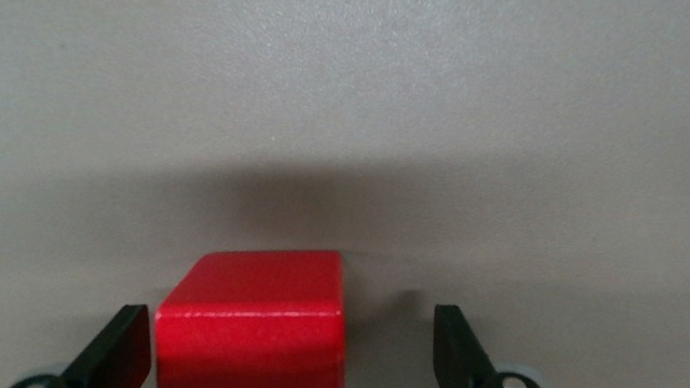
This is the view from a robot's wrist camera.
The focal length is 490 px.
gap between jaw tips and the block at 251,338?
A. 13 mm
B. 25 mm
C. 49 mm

C.

